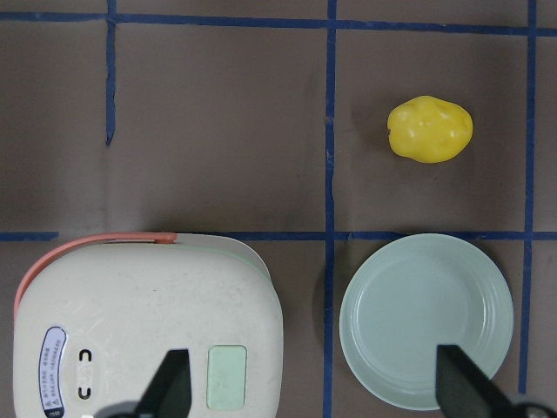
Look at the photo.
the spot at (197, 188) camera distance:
45.3 cm.
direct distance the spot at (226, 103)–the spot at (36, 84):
20.8 cm.
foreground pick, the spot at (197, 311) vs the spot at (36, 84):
The spot at (197, 311).
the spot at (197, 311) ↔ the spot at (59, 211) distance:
26.4 cm.
